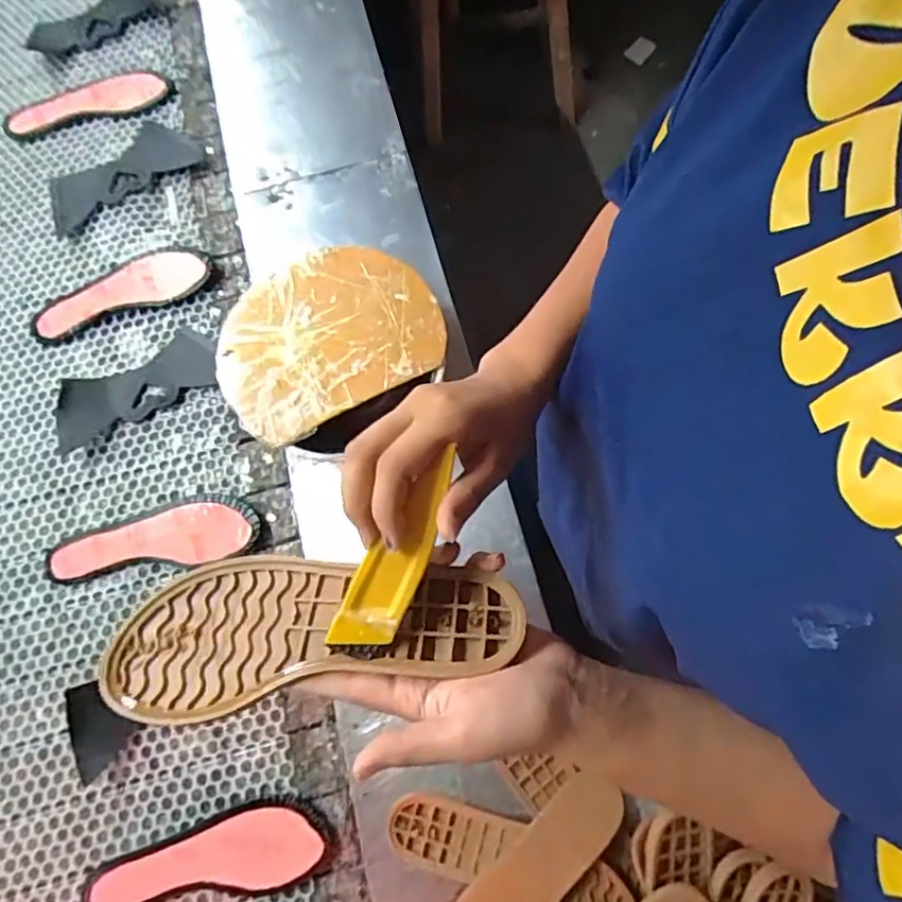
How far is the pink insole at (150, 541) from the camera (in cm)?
67.9
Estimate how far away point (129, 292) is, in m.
0.76
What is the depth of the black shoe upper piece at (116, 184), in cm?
83.0
